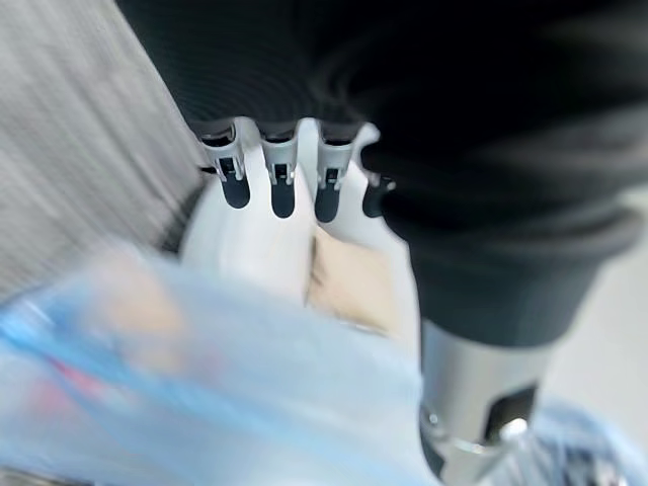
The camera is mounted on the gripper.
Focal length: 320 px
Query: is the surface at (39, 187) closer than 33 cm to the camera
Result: nope
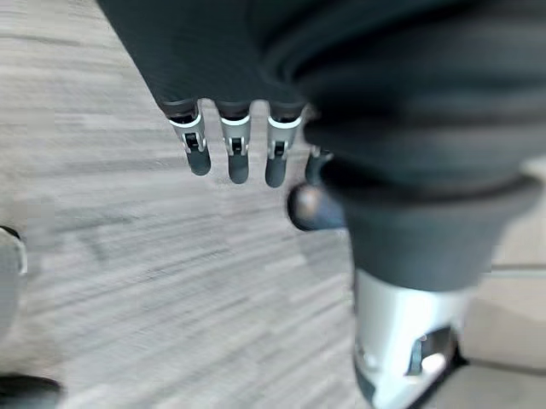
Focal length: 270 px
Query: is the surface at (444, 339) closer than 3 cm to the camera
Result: nope
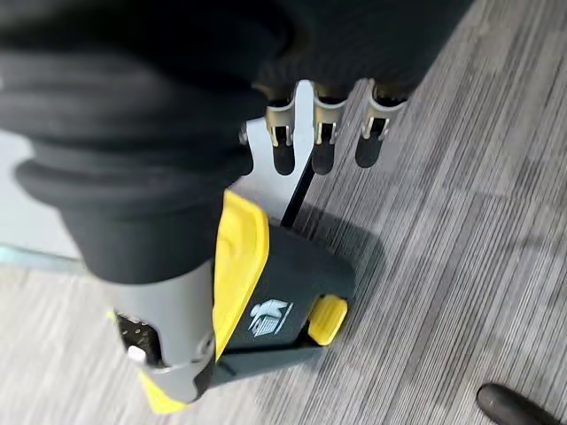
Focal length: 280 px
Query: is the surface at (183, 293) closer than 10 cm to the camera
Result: yep
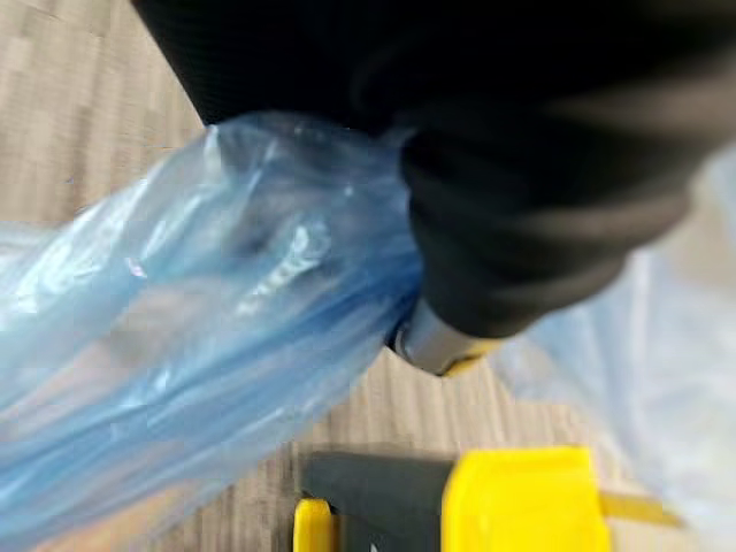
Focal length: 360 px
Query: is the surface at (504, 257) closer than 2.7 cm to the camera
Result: nope
